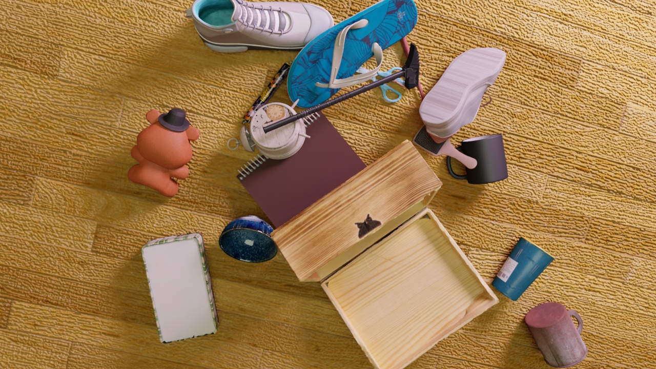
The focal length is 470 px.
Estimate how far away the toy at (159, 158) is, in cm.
87.1
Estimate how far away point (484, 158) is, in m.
0.910
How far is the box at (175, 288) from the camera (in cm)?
92.6
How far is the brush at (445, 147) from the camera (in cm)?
93.0
